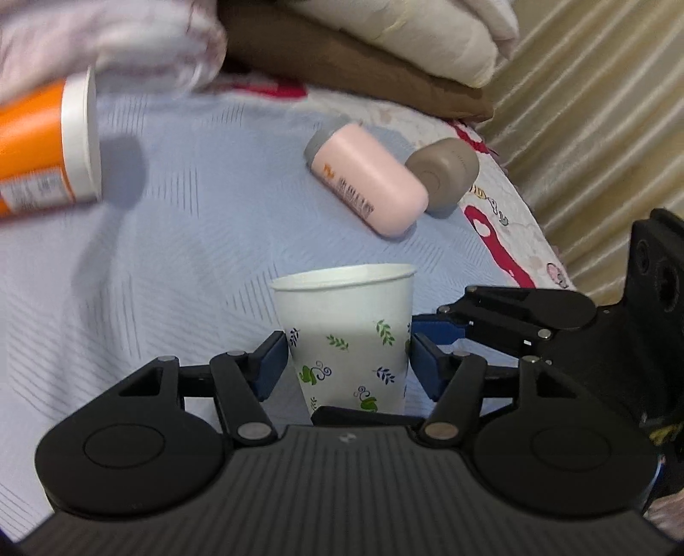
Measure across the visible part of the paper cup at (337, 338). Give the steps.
Real size ≈ 5.2 cm
Opposite edges: (288, 339), (408, 338)
Size in pixels = √((408 − 288)² + (339 − 338)²) = 120 px
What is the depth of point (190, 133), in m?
0.240
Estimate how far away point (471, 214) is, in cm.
48.0
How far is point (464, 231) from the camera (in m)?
0.383
